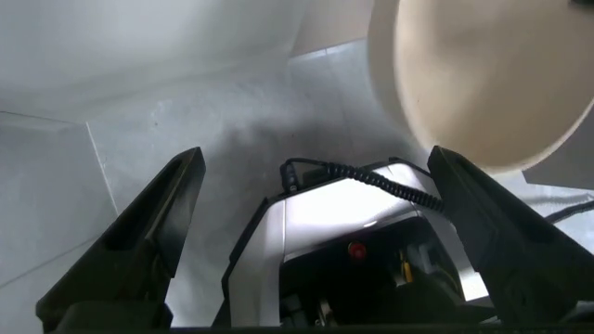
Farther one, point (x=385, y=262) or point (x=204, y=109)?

point (x=204, y=109)

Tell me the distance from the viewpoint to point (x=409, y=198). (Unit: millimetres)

489

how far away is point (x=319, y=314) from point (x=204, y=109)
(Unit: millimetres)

481

